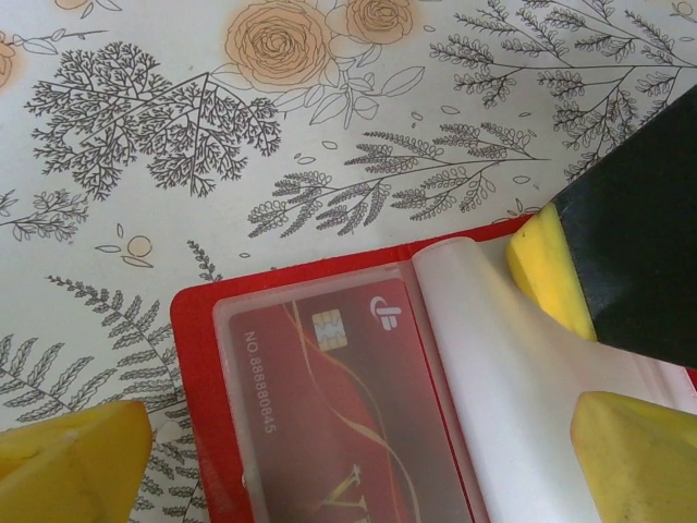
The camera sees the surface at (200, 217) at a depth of 5.5 inches.
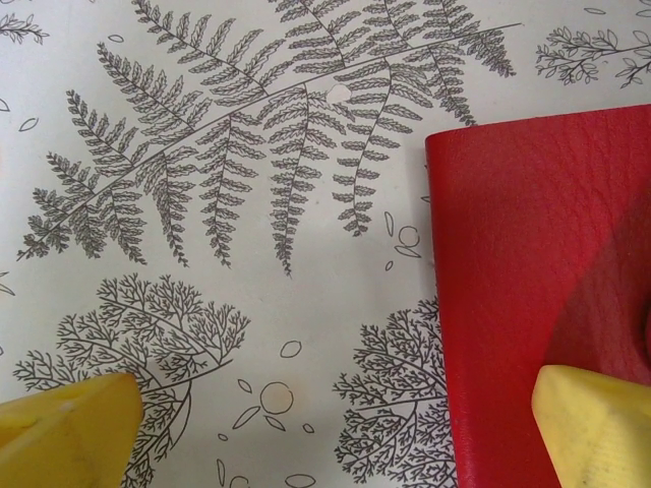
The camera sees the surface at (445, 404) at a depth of 4.1 inches.
